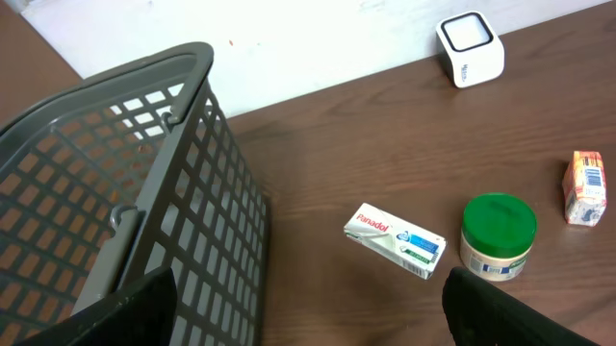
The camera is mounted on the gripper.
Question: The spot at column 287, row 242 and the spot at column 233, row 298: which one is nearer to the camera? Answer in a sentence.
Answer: Of the spot at column 287, row 242 and the spot at column 233, row 298, the shallower in depth is the spot at column 233, row 298.

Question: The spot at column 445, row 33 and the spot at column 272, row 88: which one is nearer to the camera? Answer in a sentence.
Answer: Of the spot at column 445, row 33 and the spot at column 272, row 88, the shallower in depth is the spot at column 445, row 33.

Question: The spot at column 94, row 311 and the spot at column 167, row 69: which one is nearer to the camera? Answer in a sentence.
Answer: Of the spot at column 94, row 311 and the spot at column 167, row 69, the shallower in depth is the spot at column 94, row 311.

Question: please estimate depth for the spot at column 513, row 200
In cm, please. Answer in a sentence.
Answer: From the viewpoint of this photo, the spot at column 513, row 200 is 31.9 centimetres away.

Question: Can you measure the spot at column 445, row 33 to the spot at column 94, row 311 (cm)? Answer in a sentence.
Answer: The estimated distance from the spot at column 94, row 311 to the spot at column 445, row 33 is 65.6 centimetres.

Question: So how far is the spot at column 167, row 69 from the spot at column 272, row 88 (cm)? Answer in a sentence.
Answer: The Euclidean distance from the spot at column 167, row 69 to the spot at column 272, row 88 measures 37.5 centimetres.

